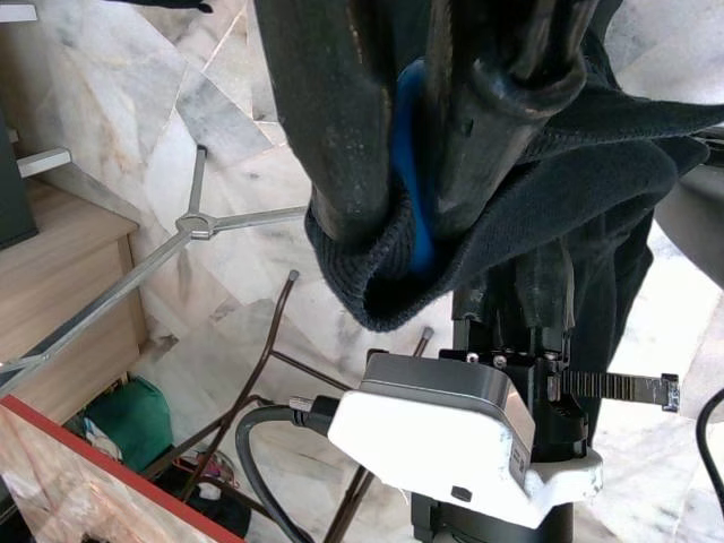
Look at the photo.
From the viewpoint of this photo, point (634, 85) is 0.718 metres away.
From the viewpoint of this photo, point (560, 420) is 0.169 metres away.
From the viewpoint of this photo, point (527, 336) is 0.177 metres away.
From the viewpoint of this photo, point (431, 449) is 0.122 metres away.
